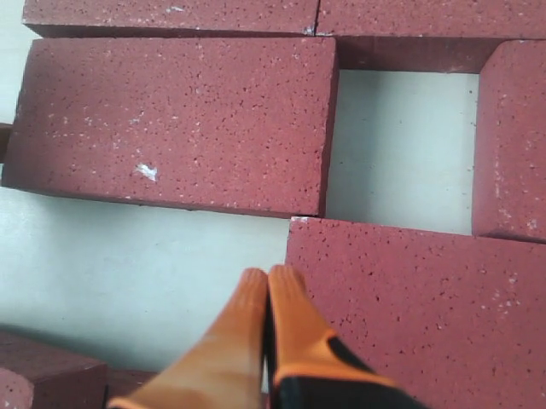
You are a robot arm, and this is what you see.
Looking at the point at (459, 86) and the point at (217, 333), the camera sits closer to the point at (217, 333).
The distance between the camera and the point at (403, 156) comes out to 0.30 meters.
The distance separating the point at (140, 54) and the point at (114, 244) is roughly 0.15 meters.
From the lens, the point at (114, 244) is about 0.34 meters away.
